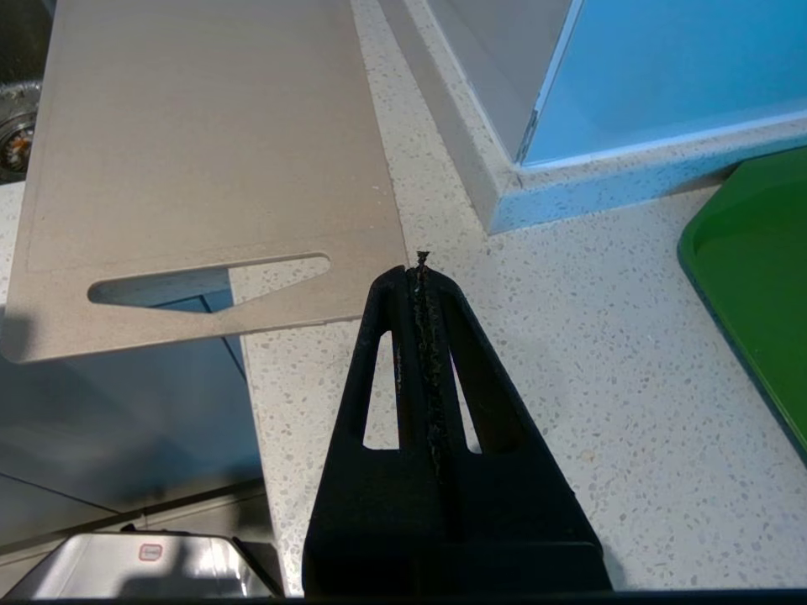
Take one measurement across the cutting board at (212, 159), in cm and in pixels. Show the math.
Physical size ≈ 24.4 cm
Edge pixels: (26, 183), (380, 138)
Size in pixels = √((380 - 26)² + (183 - 138)²) = 357 px
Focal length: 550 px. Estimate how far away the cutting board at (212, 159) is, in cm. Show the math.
Depth = focal length × physical size / size in pixels = 550 × 24.4 / 357 = 37.6 cm
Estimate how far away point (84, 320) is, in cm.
32.4
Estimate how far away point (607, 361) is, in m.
0.305
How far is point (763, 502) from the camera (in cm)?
26.8
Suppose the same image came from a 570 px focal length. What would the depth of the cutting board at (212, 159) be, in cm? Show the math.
Depth = focal length × physical size / size in pixels = 570 × 24.4 / 357 = 39.0 cm
